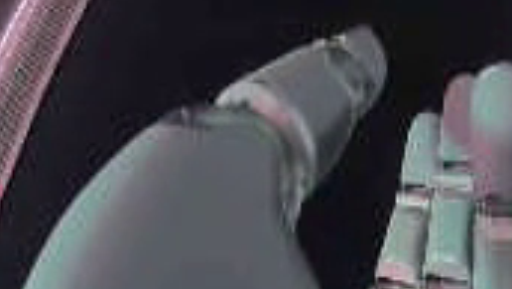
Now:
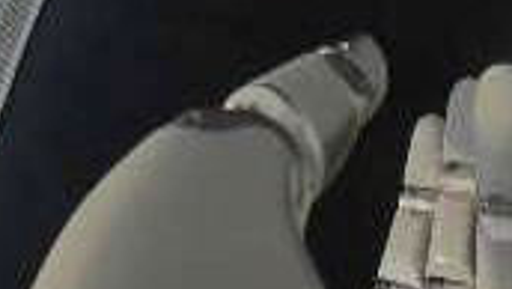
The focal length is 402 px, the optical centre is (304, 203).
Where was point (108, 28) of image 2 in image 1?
[121, 90]
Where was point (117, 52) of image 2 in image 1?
[129, 114]
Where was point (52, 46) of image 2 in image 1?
[65, 106]
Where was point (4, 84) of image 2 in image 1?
[17, 142]
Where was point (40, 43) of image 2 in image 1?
[53, 103]
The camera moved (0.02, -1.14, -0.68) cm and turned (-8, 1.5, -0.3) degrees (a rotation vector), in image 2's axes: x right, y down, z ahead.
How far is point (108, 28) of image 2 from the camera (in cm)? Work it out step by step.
Match in image 1: (121, 90)
Lens distortion: too large to triangulate
Depth ≈ 102.9 cm
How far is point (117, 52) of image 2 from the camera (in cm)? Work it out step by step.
Match in image 1: (129, 114)
Lens distortion: too large to triangulate
Depth ≈ 98.6 cm
